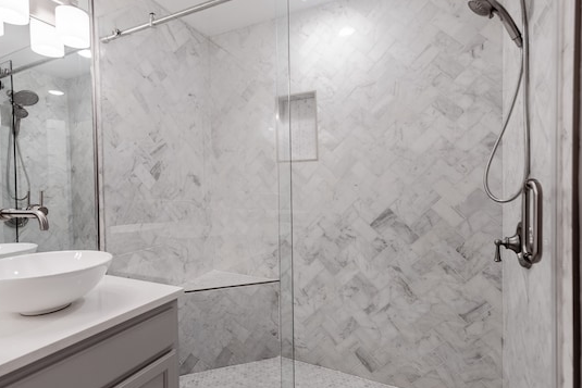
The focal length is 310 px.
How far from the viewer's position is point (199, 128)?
7.53 ft

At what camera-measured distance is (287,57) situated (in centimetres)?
187

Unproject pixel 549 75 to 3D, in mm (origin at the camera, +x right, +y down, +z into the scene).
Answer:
(764, -353, 957)

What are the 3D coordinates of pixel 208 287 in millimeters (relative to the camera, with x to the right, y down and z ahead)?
(-551, 616, 2019)

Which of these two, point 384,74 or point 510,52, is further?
point 384,74

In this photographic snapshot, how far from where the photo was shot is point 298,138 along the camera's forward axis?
7.25 ft

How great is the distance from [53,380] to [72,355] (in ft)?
0.22

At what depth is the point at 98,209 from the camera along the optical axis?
167 centimetres

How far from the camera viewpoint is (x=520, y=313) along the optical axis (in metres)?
1.39

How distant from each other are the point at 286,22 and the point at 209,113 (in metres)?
0.89

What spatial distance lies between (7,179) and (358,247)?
74.3 inches

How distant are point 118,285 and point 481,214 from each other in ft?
6.22

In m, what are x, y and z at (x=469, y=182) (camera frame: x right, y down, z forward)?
(1.00, -0.07, 1.81)

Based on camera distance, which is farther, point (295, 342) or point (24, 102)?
point (295, 342)

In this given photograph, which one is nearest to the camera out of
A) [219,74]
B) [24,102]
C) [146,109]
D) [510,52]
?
[24,102]

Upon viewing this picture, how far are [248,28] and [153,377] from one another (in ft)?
7.02

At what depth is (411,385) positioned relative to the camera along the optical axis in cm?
194

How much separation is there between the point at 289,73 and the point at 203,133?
78cm

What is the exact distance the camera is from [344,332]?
83.2 inches

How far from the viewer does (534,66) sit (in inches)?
46.1

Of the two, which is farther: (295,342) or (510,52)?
(295,342)

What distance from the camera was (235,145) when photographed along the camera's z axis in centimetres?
228

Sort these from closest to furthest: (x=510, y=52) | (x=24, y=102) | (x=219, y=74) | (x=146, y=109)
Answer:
(x=24, y=102) < (x=510, y=52) < (x=146, y=109) < (x=219, y=74)
